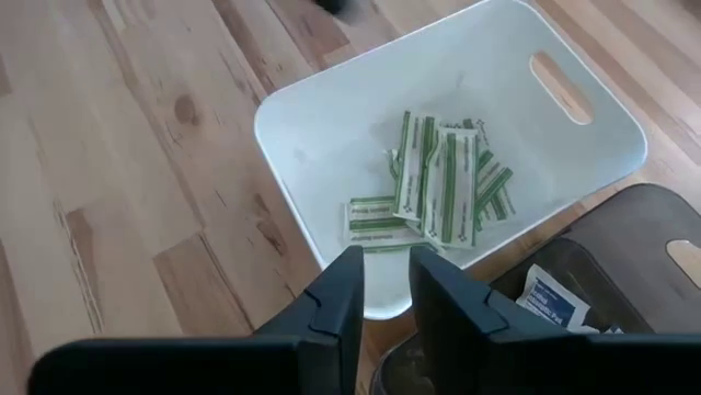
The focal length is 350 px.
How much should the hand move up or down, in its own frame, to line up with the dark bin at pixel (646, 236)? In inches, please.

1.3 inches down

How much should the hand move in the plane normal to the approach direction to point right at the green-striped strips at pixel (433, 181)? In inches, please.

1.8 inches to the right; 1.0 inches down

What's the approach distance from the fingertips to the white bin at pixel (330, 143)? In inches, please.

6.8 inches

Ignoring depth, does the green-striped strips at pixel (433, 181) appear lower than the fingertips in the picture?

no

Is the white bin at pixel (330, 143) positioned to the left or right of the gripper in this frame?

left

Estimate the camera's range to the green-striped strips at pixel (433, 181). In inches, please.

10.2 inches

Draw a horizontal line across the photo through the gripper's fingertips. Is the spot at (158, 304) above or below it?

below

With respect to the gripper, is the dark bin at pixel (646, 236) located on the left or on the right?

right

